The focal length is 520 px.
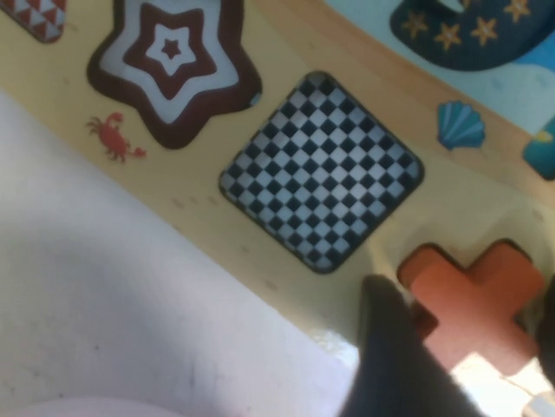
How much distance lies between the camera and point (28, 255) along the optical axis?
12.2 cm

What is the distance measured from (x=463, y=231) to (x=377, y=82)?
38mm

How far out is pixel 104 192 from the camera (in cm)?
11.8

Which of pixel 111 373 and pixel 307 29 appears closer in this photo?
pixel 307 29

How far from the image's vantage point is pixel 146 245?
0.121 meters

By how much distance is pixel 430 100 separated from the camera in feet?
0.359

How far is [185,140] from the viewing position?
112 millimetres

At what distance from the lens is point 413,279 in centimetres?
11.4

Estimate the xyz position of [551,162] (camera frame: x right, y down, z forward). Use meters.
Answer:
(0.060, -0.011, 0.113)

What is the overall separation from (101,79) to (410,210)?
72mm

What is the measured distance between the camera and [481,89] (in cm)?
10.9

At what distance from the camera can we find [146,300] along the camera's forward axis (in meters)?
0.125

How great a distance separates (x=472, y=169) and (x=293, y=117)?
4.0 centimetres

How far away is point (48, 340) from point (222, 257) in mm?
48

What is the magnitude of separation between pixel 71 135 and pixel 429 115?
0.076 metres

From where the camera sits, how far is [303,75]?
0.109 meters

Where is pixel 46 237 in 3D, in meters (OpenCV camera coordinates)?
(-0.051, 0.005, 0.121)

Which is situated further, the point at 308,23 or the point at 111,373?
the point at 111,373

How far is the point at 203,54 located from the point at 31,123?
0.040m

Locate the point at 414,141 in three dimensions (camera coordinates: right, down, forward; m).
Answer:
(0.031, -0.016, 0.112)
